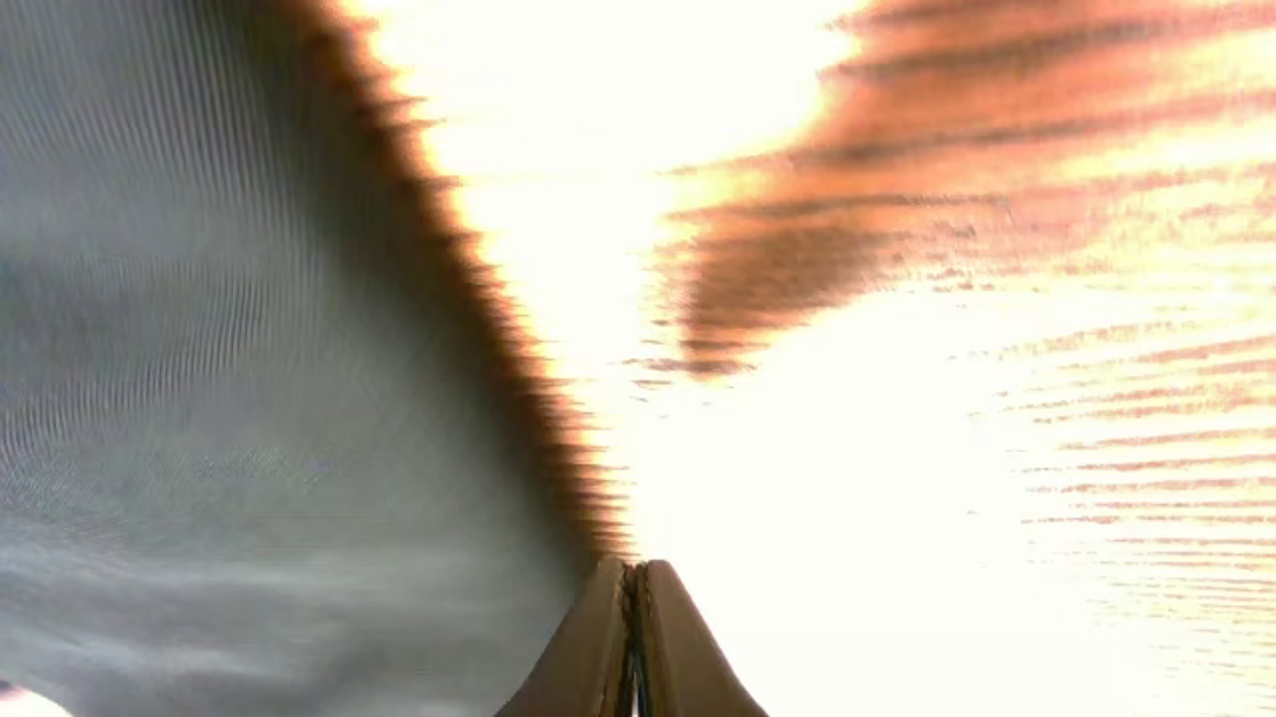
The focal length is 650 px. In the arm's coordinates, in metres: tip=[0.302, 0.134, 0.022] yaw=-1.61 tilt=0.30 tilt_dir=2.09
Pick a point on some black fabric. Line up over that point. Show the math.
Black fabric: at (286, 554)
Where the gripper would land: (675, 454)
Gap right in the picture: about -0.090 m
Gap up in the picture: about -0.044 m
Picture right, in the arm's axes = (cos(yaw), sin(yaw)) = (cos(-1.61), sin(-1.61)) = (-0.039, -0.999)
Picture up, in the arm's axes = (-sin(yaw), cos(yaw)) = (0.999, -0.039)
Move = gap right * picture right + gap up * picture up = -0.090 * (-0.039, -0.999) + (-0.044) * (0.999, -0.039) = (-0.040, 0.092) m
Goal = tip + move = (0.302, 0.134) + (-0.040, 0.092) = (0.262, 0.226) m
Length of the move = sqrt((-0.040)^2 + 0.092^2) = 0.100 m
Lined up already (within 0.02 m)? 0.100 >= 0.02, so no
